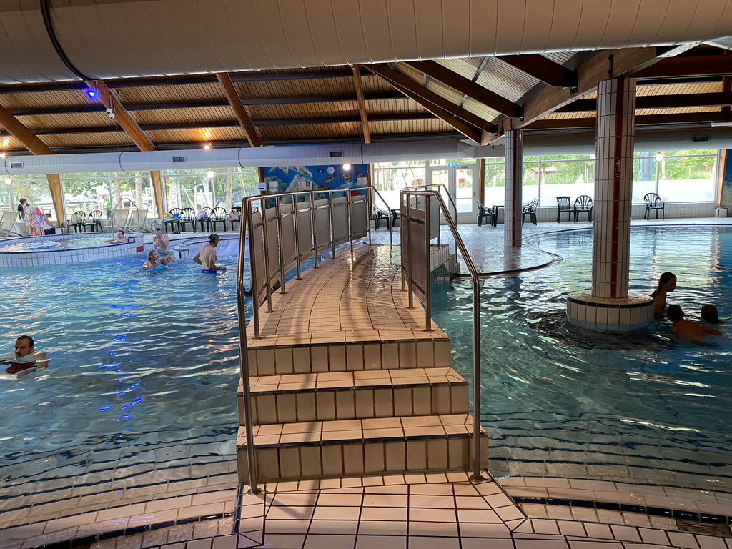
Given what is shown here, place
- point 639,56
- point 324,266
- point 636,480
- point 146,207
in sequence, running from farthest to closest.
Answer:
point 146,207
point 324,266
point 639,56
point 636,480

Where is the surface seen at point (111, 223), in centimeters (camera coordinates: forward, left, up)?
(2034, 971, 195)

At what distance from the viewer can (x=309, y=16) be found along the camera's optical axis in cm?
355

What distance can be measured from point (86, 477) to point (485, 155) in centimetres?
1506

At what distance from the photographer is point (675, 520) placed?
2500 mm

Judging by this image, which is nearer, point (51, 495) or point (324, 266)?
point (51, 495)

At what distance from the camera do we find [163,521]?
255 cm

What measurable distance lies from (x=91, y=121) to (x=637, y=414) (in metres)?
19.6

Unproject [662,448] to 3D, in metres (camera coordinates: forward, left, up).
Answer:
(3.36, -1.86, -1.10)

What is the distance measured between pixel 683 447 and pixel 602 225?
368cm

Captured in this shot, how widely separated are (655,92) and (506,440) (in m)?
14.7

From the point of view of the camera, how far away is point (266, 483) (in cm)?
284

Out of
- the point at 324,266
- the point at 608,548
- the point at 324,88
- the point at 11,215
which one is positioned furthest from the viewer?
the point at 11,215

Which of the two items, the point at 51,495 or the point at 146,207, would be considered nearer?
the point at 51,495

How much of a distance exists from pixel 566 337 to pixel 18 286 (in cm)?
996

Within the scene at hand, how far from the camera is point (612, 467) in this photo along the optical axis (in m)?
3.10

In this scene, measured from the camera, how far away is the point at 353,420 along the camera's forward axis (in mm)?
3184

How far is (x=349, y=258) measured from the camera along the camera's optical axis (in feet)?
25.5

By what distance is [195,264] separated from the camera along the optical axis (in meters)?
12.5

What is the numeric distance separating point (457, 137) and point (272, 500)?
1784 centimetres

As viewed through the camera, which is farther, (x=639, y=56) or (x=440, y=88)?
(x=440, y=88)

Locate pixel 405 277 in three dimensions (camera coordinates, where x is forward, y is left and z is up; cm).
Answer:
(535, -40, -3)

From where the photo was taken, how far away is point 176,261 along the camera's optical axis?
42.1ft
